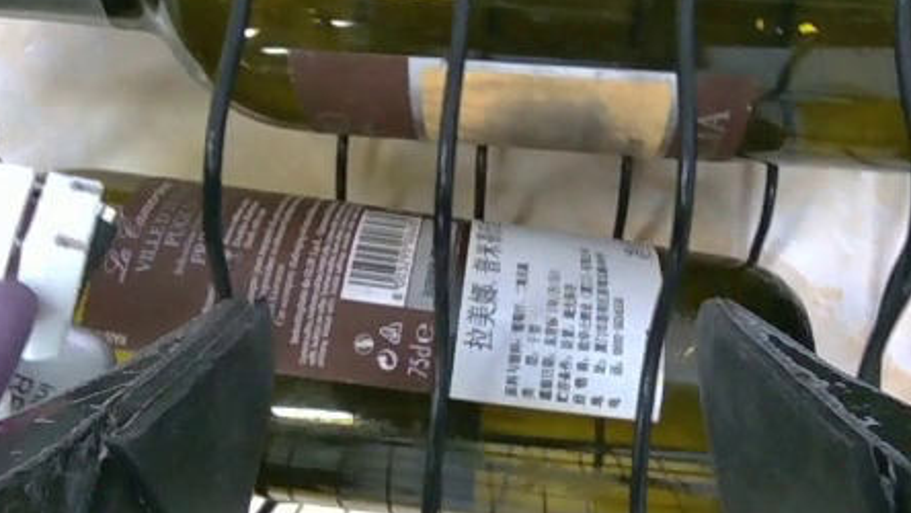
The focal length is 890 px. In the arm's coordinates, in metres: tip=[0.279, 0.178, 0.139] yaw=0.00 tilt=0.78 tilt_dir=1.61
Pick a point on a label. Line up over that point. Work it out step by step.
Label: pixel (557, 302)
Going straight down, the gripper lands at: (489, 268)
Offset right in the image: about 0.015 m
Offset up in the image: about -0.007 m
Image right, in the arm's axes = (cos(yaw), sin(yaw)) = (cos(0.00), sin(0.00)) = (1.000, 0.000)
Image up, in the arm's axes = (-sin(yaw), cos(yaw)) = (0.000, 1.000)
Move = offset right * image right + offset up * image up = 0.015 * (1.000, 0.000) + (-0.007) * (0.000, 1.000) = (0.015, -0.007) m
New position = tip + move = (0.279, 0.178) + (0.015, -0.007) = (0.294, 0.171) m
Length of the move = sqrt(0.015^2 + (-0.007)^2) = 0.017 m
Already lined up (within 0.02 m)? 0.017 < 0.02, so yes
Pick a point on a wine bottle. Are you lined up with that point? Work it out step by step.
Wine bottle: pixel (569, 81)
Going straight down, the gripper lands at: (489, 268)
Offset right in the image: about 0.017 m
Offset up in the image: about 0.041 m
Image right, in the arm's axes = (cos(yaw), sin(yaw)) = (cos(0.00), sin(0.00)) = (1.000, 0.000)
Image up, in the arm's axes = (-sin(yaw), cos(yaw)) = (0.000, 1.000)
Move = offset right * image right + offset up * image up = 0.017 * (1.000, 0.000) + 0.041 * (0.000, 1.000) = (0.017, 0.041) m
New position = tip + move = (0.279, 0.178) + (0.017, 0.041) = (0.296, 0.219) m
Length of the move = sqrt(0.017^2 + 0.041^2) = 0.044 m
Lined up (within 0.02 m)? 0.044 >= 0.02, so no
